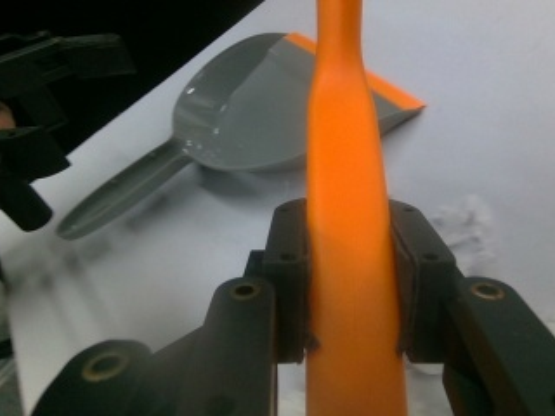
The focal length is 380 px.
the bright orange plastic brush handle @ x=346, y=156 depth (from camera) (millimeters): 89
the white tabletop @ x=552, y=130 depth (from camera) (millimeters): 201
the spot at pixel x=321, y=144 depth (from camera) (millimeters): 90
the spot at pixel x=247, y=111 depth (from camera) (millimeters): 327
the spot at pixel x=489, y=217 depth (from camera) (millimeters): 190
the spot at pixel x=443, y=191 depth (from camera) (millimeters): 210
